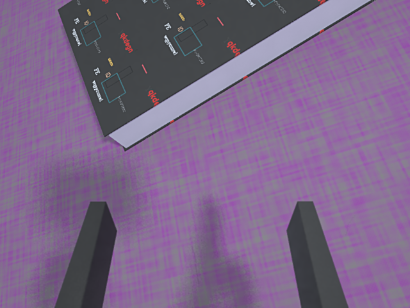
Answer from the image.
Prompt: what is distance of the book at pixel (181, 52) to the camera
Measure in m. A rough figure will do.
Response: 0.23

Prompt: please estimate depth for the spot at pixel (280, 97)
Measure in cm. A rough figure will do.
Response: 23

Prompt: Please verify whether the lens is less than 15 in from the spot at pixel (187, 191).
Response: Yes.

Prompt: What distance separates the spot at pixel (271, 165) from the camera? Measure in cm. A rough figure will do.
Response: 21

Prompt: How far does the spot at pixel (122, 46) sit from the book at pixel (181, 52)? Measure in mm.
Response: 51

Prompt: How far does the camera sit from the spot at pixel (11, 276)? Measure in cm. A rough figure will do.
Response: 24

